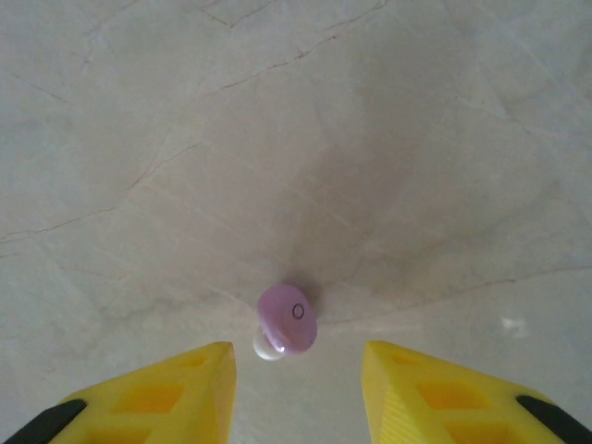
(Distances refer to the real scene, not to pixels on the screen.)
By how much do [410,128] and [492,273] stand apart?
44 mm

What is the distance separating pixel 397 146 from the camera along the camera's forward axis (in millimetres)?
90

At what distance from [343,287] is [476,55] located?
0.07m

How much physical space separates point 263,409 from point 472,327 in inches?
3.19

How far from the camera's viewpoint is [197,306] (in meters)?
0.13

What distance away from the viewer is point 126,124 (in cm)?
10.8

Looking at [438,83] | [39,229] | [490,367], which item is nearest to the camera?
[438,83]

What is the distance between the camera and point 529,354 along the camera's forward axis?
0.328ft

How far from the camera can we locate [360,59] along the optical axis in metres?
0.09

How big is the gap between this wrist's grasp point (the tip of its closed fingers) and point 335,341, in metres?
0.03

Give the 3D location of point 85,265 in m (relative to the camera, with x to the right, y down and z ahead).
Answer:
(-0.076, 0.016, 0.134)

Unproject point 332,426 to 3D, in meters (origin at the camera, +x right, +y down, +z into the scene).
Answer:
(0.015, 0.073, 0.129)

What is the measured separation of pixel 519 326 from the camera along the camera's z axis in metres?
0.10

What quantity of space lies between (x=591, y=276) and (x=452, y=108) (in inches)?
2.13

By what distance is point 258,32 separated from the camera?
0.293 ft

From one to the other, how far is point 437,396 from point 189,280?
8.4cm

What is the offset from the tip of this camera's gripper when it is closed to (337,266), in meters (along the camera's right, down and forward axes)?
(0.012, -0.022, 0.014)

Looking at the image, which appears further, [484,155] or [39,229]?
[39,229]

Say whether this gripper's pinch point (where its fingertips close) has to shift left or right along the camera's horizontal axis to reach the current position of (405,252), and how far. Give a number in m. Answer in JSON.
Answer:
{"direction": "right", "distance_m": 0.030}

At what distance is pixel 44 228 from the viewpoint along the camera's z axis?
5.23 inches

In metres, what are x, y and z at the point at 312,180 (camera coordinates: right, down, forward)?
(0.006, -0.012, 0.099)

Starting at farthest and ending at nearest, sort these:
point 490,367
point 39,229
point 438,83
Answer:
1. point 39,229
2. point 490,367
3. point 438,83

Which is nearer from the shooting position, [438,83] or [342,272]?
[438,83]

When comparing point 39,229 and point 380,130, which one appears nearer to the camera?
point 380,130

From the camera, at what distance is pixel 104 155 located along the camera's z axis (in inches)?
4.50

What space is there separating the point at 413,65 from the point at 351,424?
0.379 ft

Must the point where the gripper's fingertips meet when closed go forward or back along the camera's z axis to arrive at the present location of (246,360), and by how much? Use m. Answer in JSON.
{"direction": "forward", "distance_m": 0.036}
